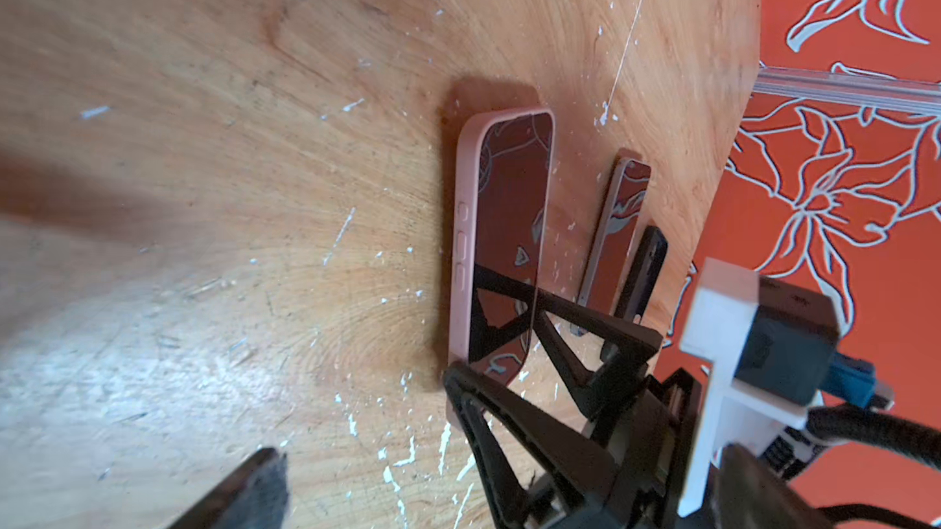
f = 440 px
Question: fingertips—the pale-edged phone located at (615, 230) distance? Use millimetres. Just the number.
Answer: 298

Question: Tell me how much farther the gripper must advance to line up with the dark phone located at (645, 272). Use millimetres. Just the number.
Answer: 361

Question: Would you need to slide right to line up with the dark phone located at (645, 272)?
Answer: Yes.

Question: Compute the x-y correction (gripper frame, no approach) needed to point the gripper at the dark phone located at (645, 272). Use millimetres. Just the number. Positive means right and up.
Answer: (176, -186)

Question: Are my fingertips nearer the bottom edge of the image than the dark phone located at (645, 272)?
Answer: Yes.

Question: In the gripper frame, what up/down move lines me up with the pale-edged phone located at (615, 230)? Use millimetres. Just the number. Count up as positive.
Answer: -85

